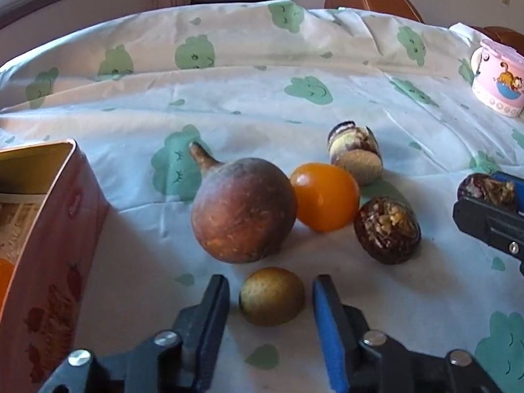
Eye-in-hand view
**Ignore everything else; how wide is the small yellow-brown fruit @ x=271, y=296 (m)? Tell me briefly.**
0.026m or so.

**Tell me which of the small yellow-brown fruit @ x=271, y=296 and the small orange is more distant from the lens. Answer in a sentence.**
The farther one is the small orange.

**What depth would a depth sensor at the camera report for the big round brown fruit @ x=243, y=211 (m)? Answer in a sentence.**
The big round brown fruit @ x=243, y=211 sits about 0.112m away.

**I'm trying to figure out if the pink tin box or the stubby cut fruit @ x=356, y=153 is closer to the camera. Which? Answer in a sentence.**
The pink tin box is in front.

